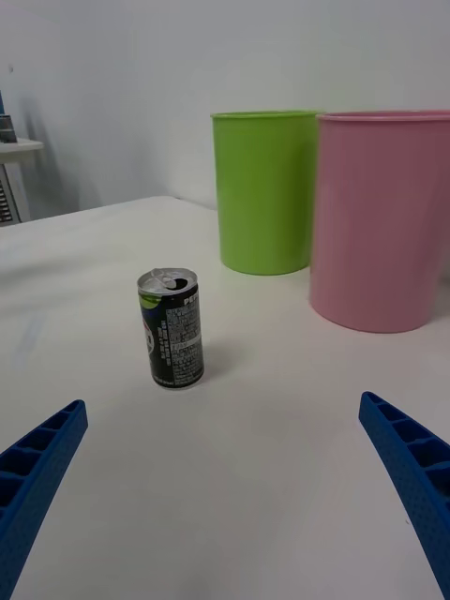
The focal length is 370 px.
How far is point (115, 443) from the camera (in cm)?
29.4
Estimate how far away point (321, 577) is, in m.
0.21
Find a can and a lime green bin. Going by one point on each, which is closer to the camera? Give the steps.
Can: at (169, 307), depth ~ 30.3 cm
Lime green bin: at (264, 178), depth ~ 49.8 cm
Depths: 30.3 < 49.8
Closer: can
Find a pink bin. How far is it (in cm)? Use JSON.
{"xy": [382, 217], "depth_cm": 36.1}
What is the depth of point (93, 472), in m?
0.27
